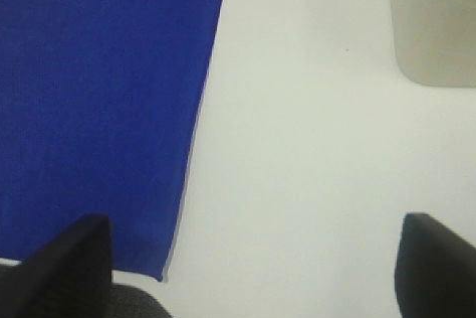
does the towel at (73, 66) fall within 23 centimetres of gripper tips
Write 1 for yes and 0 for no. 0
